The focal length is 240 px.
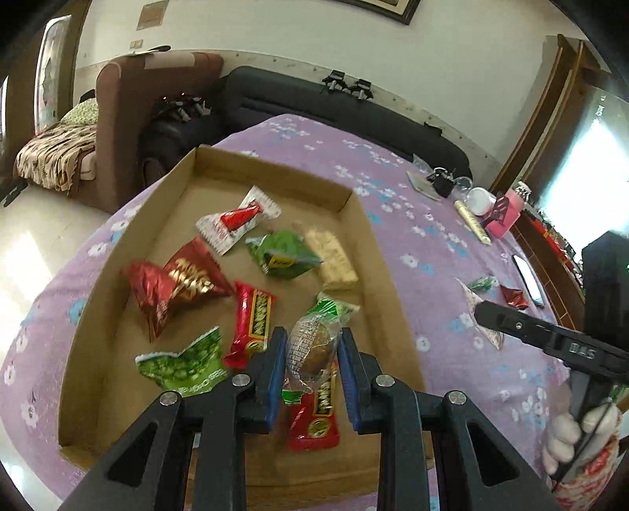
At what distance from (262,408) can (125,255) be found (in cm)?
13.4

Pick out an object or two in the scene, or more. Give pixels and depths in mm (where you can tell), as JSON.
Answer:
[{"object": "cardboard box", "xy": [271, 173], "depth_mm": 263}, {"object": "phone", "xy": [528, 277]}, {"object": "pink bottle", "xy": [504, 214], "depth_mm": 477}, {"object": "purple flowered tablecloth", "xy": [413, 235], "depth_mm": 343}, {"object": "clear-wrapped brown candy", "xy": [312, 346]}, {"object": "tube", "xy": [471, 221], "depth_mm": 487}]

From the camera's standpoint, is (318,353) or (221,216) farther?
(221,216)

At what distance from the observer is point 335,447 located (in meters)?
0.122

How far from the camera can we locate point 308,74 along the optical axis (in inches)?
48.99

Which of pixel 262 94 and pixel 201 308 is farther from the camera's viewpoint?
pixel 262 94

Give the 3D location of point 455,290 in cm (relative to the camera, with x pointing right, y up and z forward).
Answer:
(20.1, -2.7, 29.0)

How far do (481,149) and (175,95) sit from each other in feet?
7.042

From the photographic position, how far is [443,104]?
1231 millimetres

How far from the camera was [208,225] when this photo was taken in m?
0.188

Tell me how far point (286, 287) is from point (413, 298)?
14.4 cm

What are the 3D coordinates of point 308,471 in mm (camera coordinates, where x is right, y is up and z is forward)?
(-1, -118, 106)

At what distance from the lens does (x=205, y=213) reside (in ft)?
0.701

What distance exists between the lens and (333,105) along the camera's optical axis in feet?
3.995

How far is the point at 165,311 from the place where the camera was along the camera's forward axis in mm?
116

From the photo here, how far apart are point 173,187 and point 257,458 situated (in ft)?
0.753

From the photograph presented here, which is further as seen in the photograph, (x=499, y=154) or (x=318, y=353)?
(x=499, y=154)

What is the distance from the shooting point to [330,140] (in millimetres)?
542
